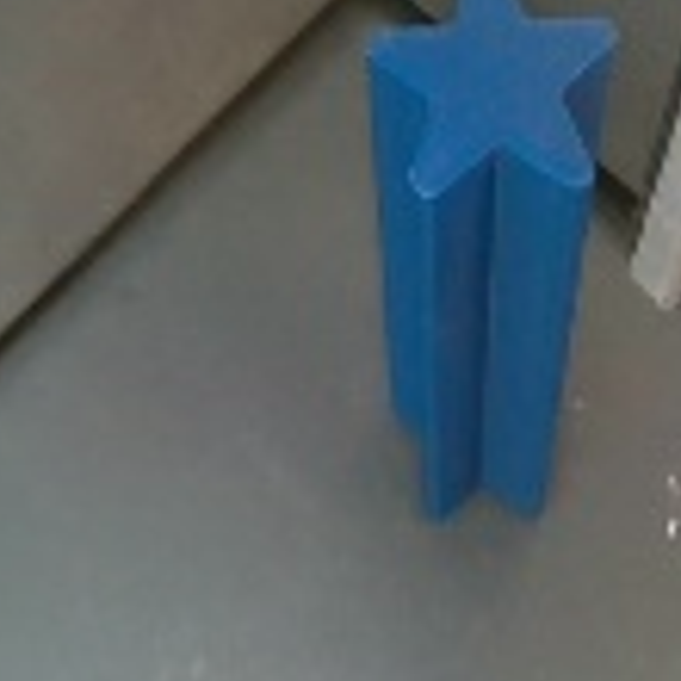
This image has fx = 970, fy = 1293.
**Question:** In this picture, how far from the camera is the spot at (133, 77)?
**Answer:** 27 cm.

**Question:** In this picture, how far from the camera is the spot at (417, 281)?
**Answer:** 20 cm.

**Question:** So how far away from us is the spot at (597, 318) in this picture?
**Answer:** 26 cm.

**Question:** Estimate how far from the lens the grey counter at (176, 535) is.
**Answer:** 25 cm.

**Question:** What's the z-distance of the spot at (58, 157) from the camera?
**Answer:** 27 cm.

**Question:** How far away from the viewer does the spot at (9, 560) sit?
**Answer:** 25 cm.

